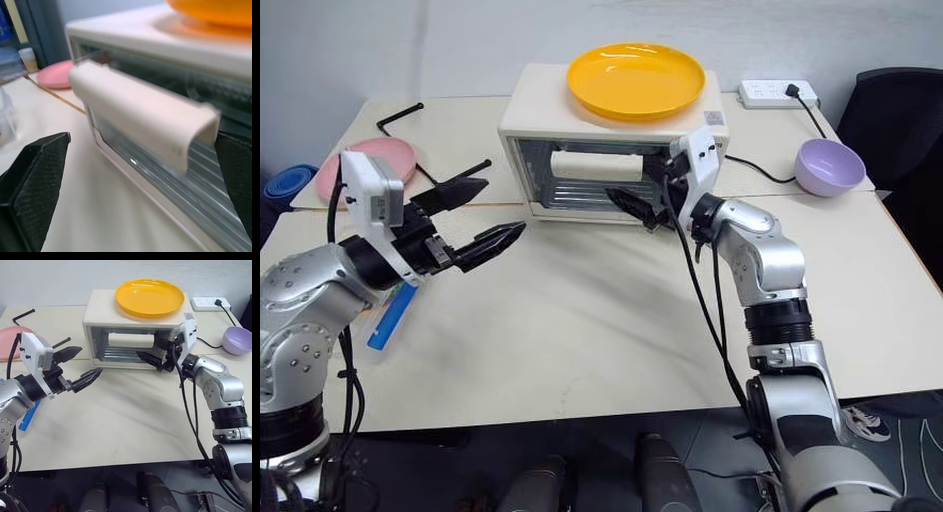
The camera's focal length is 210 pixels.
In this image, the depth of the surface at [33, 162] is roughly 3 inches.
The range from the camera to the surface at [141, 159] is 10 inches.
The distance between the camera and the surface at [233, 80] comes out to 4 inches.
In this image, the depth of the surface at [189, 124] is roughly 3 inches.
The distance between the camera and the surface at [247, 148] comes out to 3 inches.
Checking the surface at [26, 133] against the surface at [81, 200], the one with less depth is the surface at [81, 200].
